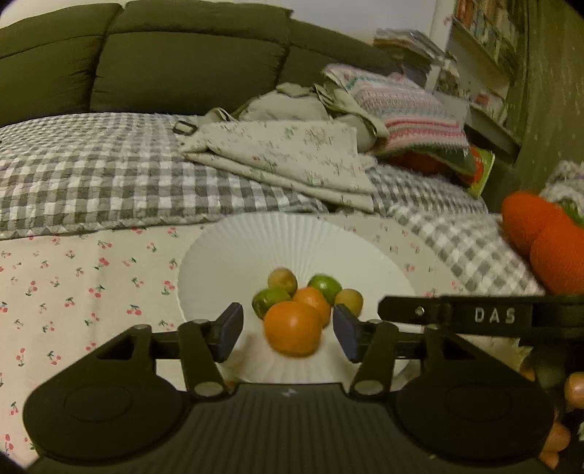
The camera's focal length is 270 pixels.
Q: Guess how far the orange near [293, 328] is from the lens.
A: 0.179 m.
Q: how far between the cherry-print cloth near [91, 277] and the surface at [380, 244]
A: 0.342 m.
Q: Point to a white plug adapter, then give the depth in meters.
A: I can't answer that: there isn't a white plug adapter in the photo.
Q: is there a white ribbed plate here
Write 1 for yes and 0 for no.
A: 1
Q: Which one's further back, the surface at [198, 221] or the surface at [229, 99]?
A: The surface at [229, 99].
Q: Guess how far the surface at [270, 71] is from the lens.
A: 0.705 m.
